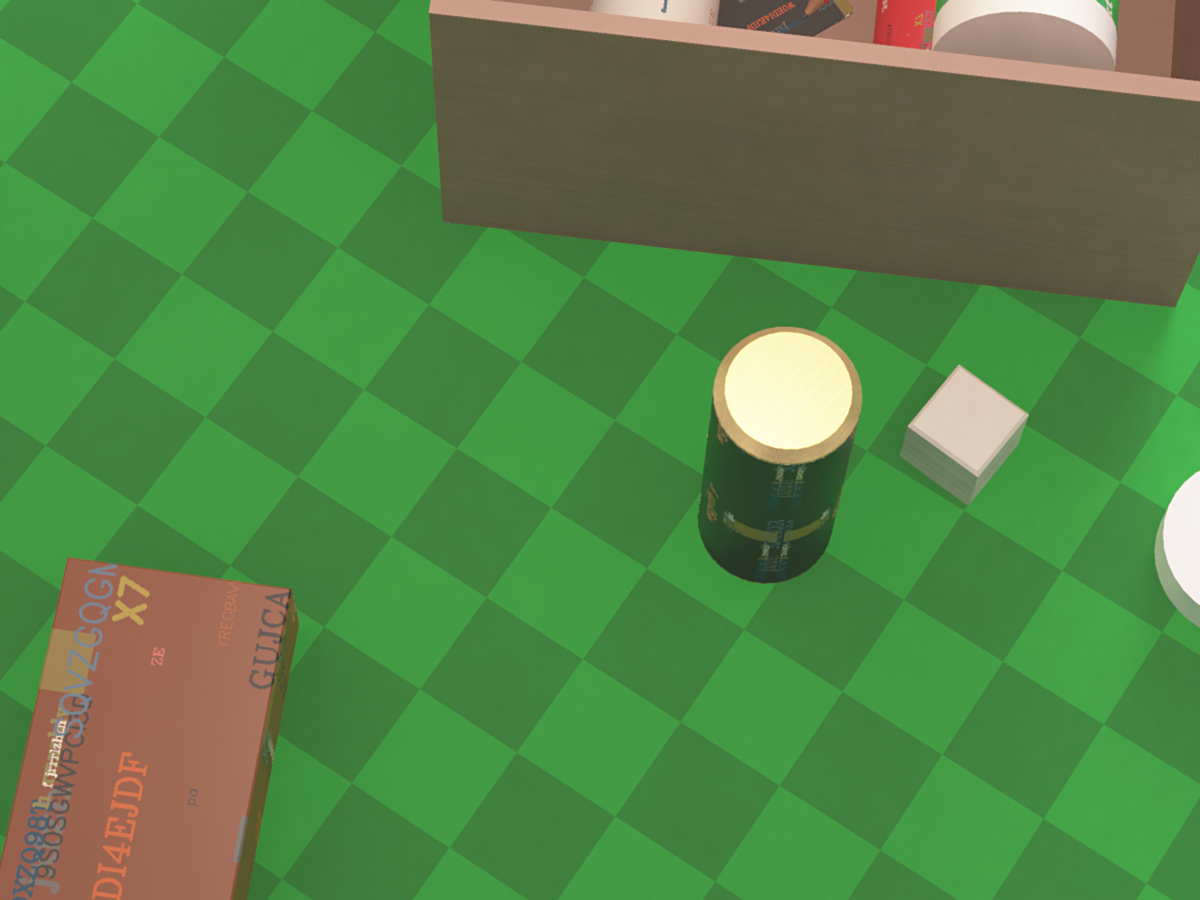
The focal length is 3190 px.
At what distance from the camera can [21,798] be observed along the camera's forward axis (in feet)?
3.826

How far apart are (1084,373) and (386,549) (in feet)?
0.948

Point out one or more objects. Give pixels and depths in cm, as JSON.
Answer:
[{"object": "block", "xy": [963, 435], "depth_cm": 123.4}]

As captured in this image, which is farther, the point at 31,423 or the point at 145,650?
the point at 31,423

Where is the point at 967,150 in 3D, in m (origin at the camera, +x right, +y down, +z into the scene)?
(0.137, -0.112, 1.192)

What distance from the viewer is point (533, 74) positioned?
3.866 feet

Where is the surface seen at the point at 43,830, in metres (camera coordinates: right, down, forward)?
(-0.203, 0.139, 1.162)

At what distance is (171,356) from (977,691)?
1.138 ft

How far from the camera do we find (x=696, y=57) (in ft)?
3.779

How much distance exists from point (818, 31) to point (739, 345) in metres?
0.242

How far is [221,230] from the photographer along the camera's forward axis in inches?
51.18

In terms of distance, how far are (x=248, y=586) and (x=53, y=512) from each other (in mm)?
102

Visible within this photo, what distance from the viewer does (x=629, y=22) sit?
1.145m

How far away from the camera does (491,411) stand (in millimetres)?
1272

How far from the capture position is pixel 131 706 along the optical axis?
3.872 feet

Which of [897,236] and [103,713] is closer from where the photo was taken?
[103,713]

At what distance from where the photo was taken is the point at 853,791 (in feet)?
3.986
